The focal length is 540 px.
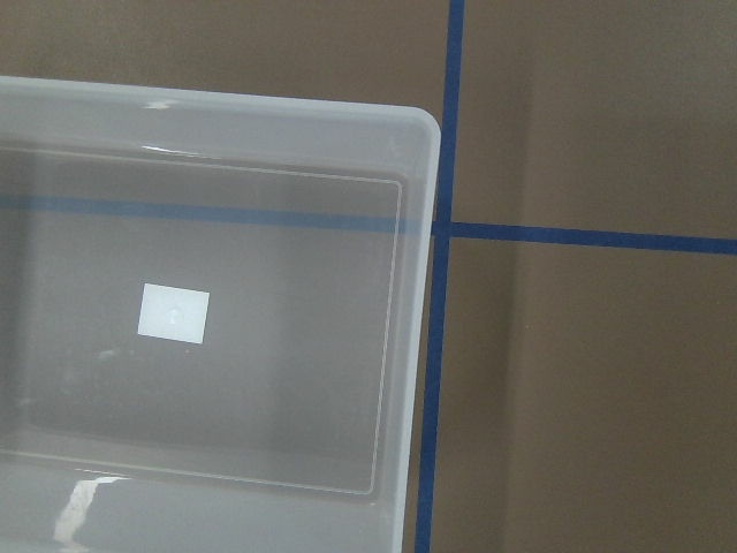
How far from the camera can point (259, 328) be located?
362mm

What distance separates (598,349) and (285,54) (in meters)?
0.289

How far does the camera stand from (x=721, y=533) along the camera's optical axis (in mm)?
348

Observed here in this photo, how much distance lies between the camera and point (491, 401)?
0.355m

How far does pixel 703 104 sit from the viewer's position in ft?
1.160

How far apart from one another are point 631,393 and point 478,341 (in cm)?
10.5

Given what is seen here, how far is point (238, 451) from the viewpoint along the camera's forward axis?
0.361m

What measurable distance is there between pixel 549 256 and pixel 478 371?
3.54 inches

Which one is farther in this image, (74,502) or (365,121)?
(74,502)

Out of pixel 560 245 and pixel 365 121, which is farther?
pixel 560 245

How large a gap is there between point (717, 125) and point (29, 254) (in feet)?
1.553

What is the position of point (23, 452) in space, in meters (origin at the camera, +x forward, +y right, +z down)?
(0.367, -0.238, 0.119)

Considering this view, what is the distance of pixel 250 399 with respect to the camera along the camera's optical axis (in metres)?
0.362

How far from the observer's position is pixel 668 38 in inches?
13.99

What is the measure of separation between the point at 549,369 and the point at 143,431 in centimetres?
27.7

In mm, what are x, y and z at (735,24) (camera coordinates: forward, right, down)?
(354, 244, -170)

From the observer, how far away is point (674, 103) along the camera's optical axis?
354 mm

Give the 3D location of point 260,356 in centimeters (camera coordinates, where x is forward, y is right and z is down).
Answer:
(36.2, -7.3, 5.2)

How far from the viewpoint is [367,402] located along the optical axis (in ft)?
1.177

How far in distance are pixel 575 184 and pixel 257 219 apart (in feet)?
0.701

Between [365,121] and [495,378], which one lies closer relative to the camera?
[365,121]
